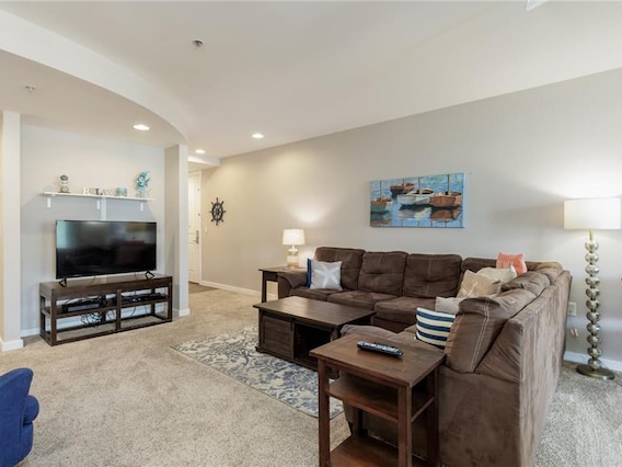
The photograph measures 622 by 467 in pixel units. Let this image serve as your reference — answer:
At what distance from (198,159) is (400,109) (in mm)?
3909

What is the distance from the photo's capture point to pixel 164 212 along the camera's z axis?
193 inches

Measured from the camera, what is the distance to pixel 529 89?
3.30 metres

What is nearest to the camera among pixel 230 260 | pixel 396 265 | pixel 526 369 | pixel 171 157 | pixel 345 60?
pixel 526 369

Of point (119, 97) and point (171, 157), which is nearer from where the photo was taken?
point (119, 97)

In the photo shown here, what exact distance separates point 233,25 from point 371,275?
2.93 m

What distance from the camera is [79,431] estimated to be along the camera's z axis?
204 cm

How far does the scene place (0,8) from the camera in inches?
84.9

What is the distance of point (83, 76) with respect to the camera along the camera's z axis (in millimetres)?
2635

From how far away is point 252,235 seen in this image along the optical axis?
6.00 m

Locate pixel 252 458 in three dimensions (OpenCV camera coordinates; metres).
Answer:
(-0.31, 1.20, 1.79)

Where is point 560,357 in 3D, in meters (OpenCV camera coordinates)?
(2.05, 1.02, 2.77)

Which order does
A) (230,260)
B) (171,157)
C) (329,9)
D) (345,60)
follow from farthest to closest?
(230,260) > (171,157) > (345,60) > (329,9)

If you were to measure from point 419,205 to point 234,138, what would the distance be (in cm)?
293

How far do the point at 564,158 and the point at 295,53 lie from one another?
2.65 m

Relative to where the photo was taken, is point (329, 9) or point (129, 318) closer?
point (329, 9)

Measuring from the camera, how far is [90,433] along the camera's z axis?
202 centimetres

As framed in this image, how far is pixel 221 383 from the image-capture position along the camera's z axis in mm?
2658

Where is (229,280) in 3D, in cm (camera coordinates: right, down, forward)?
(-156, 89, 642)

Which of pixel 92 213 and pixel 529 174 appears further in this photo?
pixel 92 213

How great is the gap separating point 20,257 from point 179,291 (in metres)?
1.74

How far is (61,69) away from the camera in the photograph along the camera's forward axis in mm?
2495

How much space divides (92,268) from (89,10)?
9.17ft
